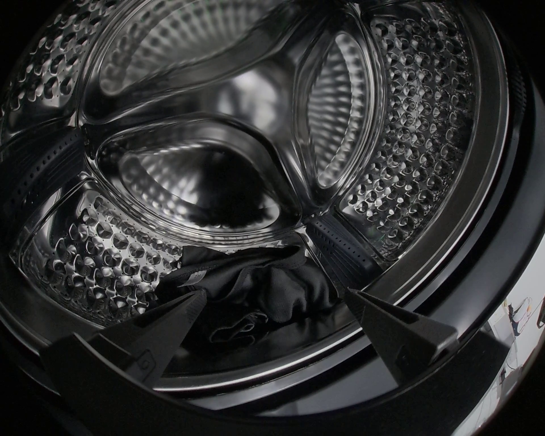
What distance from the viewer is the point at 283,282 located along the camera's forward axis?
12.7 cm

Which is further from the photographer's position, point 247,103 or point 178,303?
point 247,103

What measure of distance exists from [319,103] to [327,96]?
29 millimetres

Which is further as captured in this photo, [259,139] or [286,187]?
[286,187]

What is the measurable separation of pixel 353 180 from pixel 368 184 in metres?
0.032

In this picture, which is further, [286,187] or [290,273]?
[286,187]

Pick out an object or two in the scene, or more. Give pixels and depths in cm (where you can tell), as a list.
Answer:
- drum (409, 113)
- dark garment (255, 284): 13.7 cm

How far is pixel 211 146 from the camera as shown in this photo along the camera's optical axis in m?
0.170

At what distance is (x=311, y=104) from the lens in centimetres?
16.2

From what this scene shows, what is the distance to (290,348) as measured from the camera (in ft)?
0.291

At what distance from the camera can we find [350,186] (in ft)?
0.929

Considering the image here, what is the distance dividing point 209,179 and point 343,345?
0.795 ft

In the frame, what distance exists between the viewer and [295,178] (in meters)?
0.236

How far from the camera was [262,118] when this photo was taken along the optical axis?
0.535 ft

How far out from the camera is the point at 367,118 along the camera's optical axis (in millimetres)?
216

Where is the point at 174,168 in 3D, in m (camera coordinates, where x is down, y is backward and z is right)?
(-0.065, -0.170, -0.131)

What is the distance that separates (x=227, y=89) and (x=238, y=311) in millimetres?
229

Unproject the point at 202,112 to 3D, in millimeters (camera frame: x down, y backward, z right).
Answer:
(-122, -139, -81)
